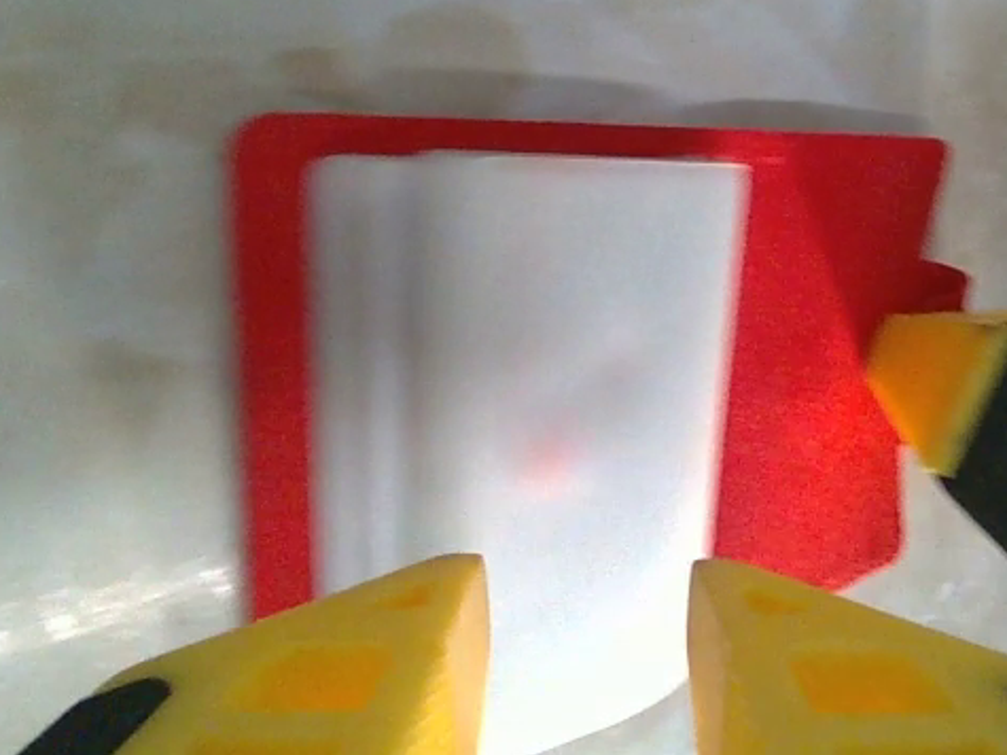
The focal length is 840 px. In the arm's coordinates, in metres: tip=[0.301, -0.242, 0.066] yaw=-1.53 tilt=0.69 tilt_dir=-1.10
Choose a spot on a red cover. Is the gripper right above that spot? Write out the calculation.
Red cover: at (838, 219)
Spot straight below the gripper: (438, 489)
Offset right in the image: about 0.096 m
Offset up in the image: about 0.035 m
Image right, in the arm's axes = (cos(yaw), sin(yaw)) = (cos(-1.53), sin(-1.53)) = (0.041, -0.999)
Image up, in the arm's axes = (-sin(yaw), cos(yaw)) = (0.999, 0.041)
Move = offset right * image right + offset up * image up = 0.096 * (0.041, -0.999) + 0.035 * (0.999, 0.041) = (0.039, -0.094) m
Goal = tip + move = (0.301, -0.242) + (0.039, -0.094) = (0.340, -0.336) m
Length of the move = sqrt(0.039^2 + (-0.094)^2) = 0.102 m
Lined up (within 0.02 m)? 0.102 >= 0.02, so no
